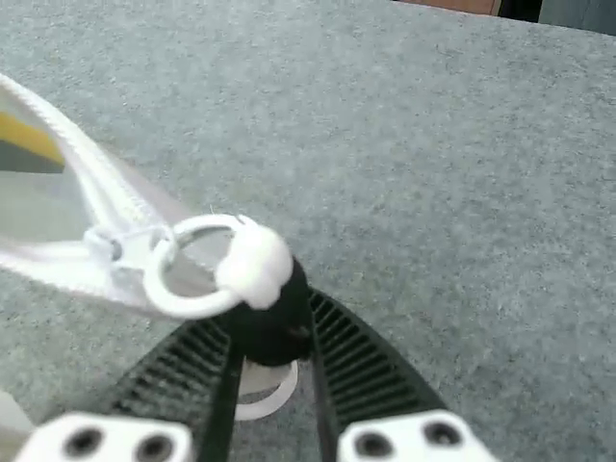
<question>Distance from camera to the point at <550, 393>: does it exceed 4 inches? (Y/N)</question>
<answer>Y</answer>
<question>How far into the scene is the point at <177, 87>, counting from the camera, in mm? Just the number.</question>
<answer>437</answer>
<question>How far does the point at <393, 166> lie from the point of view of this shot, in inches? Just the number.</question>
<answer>13.8</answer>
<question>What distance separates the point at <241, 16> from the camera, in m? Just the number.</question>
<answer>0.494</answer>
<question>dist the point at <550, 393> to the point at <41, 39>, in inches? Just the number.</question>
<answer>24.2</answer>
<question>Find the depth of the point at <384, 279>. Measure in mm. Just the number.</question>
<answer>297</answer>
